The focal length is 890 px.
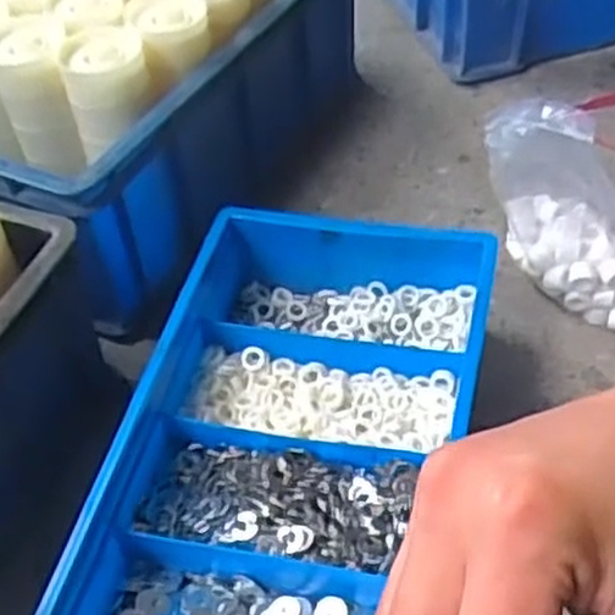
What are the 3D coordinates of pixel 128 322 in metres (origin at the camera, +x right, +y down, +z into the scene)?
(-0.137, 0.013, 0.680)

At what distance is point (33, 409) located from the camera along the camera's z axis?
57.7 centimetres

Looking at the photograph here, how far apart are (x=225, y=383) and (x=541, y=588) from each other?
0.401 metres

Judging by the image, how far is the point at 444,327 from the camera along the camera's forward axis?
62.3cm

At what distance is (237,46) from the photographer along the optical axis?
2.240ft

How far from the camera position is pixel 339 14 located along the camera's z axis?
813 millimetres

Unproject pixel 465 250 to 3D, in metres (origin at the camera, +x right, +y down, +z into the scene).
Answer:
(0.107, -0.037, 0.608)

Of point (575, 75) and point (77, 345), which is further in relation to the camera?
point (575, 75)

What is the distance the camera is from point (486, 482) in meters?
0.221

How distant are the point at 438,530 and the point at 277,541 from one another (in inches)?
10.65

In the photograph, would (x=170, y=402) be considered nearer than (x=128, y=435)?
No

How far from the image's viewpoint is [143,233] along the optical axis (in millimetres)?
665

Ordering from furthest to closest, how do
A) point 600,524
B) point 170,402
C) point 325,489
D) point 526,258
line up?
point 526,258 > point 170,402 > point 325,489 > point 600,524

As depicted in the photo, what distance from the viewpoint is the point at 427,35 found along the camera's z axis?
0.944 meters

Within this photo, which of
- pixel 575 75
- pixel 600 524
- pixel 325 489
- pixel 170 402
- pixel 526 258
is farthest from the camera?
pixel 575 75

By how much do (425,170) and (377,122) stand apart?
3.50 inches

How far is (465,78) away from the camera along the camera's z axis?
89.4 centimetres

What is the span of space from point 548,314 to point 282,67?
0.293 metres

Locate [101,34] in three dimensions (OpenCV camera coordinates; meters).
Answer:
(-0.147, -0.192, 0.661)

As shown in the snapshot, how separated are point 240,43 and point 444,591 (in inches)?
21.24

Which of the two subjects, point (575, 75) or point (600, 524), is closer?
point (600, 524)

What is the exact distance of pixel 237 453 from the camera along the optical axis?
537mm

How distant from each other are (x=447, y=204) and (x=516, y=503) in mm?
581
